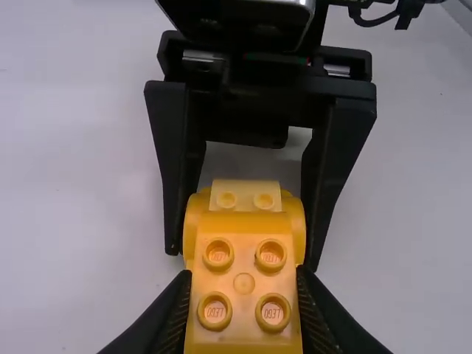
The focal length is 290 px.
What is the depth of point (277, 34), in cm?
9.0
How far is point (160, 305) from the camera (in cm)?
6.8
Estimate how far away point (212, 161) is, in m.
0.192
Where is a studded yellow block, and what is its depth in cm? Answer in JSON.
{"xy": [243, 254], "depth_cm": 9.0}
